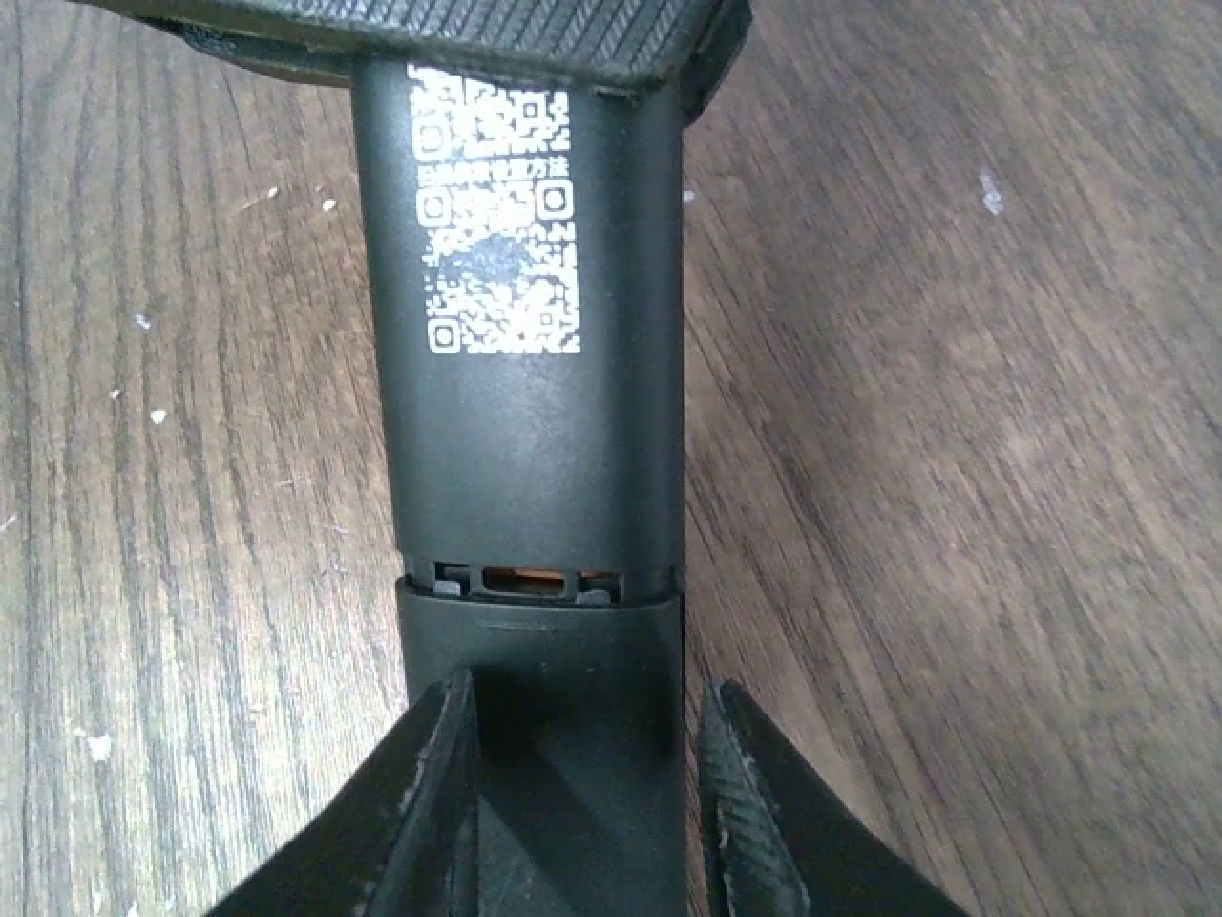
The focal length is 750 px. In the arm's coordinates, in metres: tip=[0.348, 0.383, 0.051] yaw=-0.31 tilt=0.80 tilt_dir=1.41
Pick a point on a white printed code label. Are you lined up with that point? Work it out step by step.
White printed code label: pixel (489, 144)
Where the gripper would land if lowered straight down: (619, 727)
Gap right in the picture ≈ -0.008 m
Gap up in the picture ≈ 0.058 m
Picture right, in the arm's axes = (cos(yaw), sin(yaw)) = (cos(-0.31), sin(-0.31)) = (0.952, -0.305)
Picture up, in the arm's axes = (-sin(yaw), cos(yaw)) = (0.305, 0.952)
Move = gap right × picture right + gap up × picture up = -0.008 × (0.952, -0.305) + 0.058 × (0.305, 0.952) = (0.010, 0.058) m
Target = tip + move = (0.348, 0.383) + (0.010, 0.058) = (0.358, 0.441) m
Length of the move = √(0.010² + 0.058²) = 0.059 m
Lined up (within 0.02 m)? 0.059 ≥ 0.02, so no
